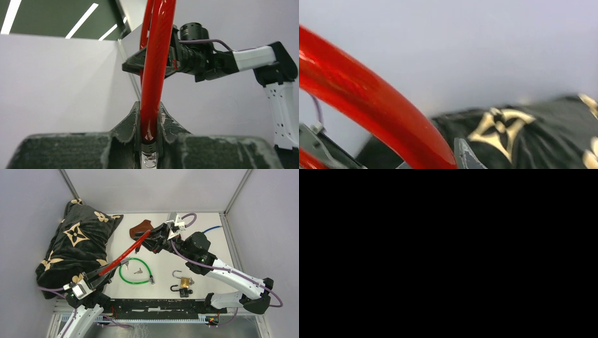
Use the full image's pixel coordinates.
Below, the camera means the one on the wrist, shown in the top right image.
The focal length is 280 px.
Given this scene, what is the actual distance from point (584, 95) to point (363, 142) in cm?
65.6

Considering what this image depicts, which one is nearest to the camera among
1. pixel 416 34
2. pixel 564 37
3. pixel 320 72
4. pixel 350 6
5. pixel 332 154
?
pixel 320 72

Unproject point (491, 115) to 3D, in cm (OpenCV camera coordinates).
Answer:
(10.0, 7.3, 64.8)

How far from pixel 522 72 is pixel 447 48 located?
22.5 cm

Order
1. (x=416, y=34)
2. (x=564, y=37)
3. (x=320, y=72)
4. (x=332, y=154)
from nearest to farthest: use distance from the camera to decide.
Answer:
(x=320, y=72)
(x=332, y=154)
(x=416, y=34)
(x=564, y=37)

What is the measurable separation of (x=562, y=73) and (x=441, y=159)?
2.600 ft

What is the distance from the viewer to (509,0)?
697mm

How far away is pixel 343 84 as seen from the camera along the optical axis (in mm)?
68

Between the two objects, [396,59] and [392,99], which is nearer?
[392,99]

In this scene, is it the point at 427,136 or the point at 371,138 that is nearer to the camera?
the point at 427,136

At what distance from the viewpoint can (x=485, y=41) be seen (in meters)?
0.720

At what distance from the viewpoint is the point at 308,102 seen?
2.193 feet

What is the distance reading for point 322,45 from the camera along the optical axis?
0.068 metres

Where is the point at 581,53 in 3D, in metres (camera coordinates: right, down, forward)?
(0.375, -0.086, 0.798)

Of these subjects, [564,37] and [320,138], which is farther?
[564,37]

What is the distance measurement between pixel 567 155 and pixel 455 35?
380 millimetres

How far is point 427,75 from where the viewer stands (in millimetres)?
717

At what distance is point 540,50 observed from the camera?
0.765 m

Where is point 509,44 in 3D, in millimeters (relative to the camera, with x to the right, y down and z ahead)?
(156, -100, 738)

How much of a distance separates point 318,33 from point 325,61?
0.623 m

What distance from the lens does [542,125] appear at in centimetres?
62.5

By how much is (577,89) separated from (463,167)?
83.3cm

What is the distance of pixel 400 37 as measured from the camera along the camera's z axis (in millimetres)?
669
